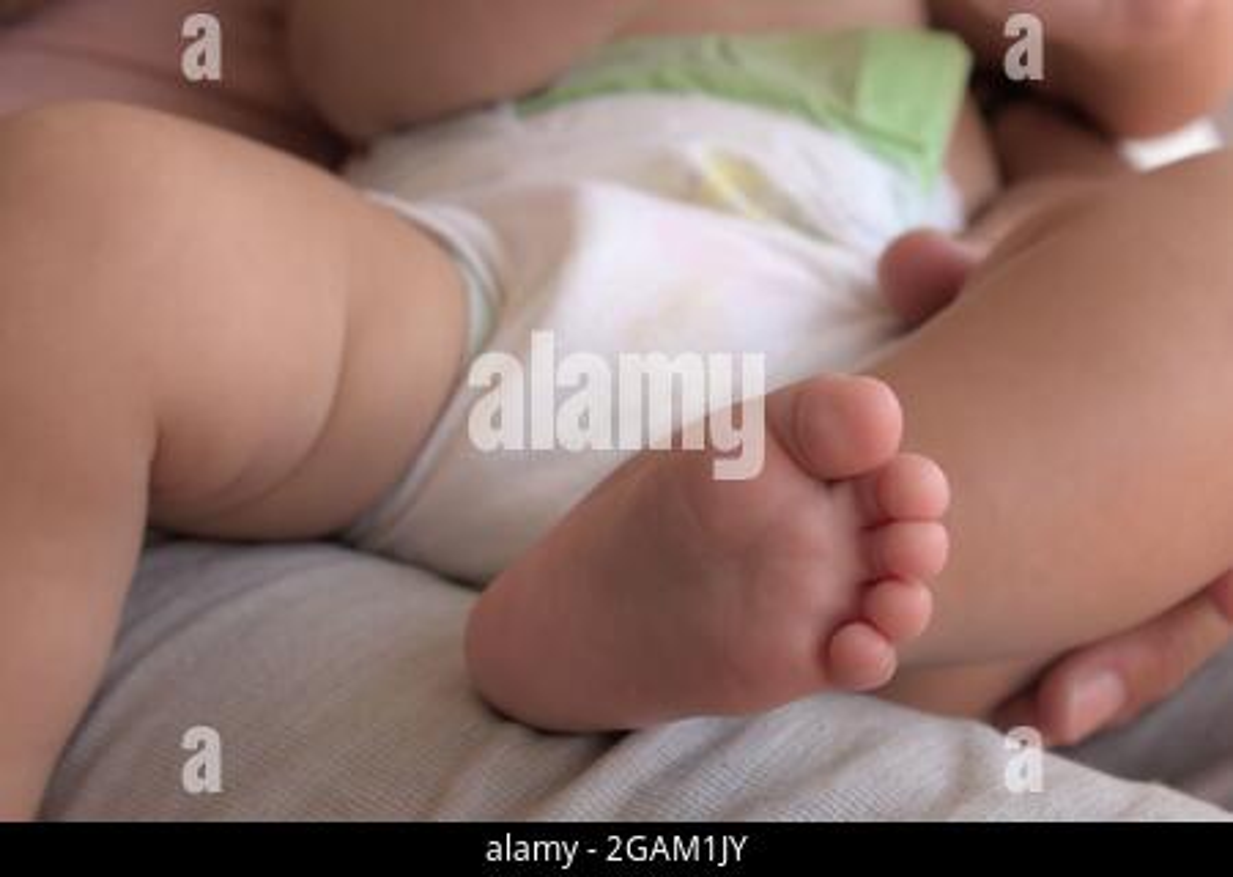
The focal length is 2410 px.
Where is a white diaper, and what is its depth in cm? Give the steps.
Location: (631, 278)
Edges: (352, 535), (856, 146)
Apparent span = √((856 − 352)² + (535 − 146)²) = 637 px
Actual span ≈ 14.0 cm
Depth = focal length × actual span / apparent span = 2410 × 14.0 / 637 = 53.0 cm
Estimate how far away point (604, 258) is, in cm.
51.5
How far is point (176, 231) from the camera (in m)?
0.452
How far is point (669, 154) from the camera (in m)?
0.567
